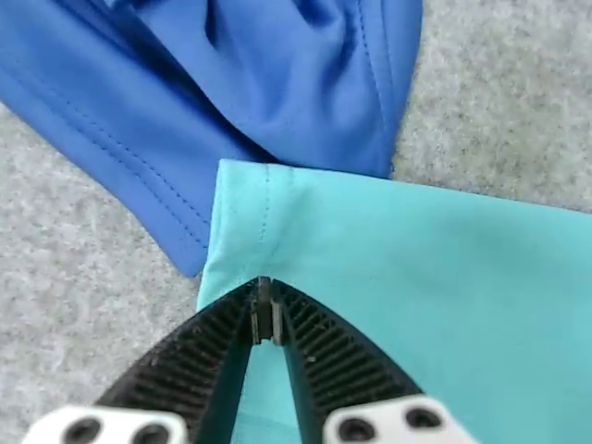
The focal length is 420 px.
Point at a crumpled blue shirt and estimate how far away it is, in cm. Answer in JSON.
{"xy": [278, 83], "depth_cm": 11.1}
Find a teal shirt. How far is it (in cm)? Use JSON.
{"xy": [416, 278], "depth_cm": 13.3}
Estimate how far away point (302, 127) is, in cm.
11.0
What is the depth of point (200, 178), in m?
0.125
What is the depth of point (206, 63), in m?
0.110
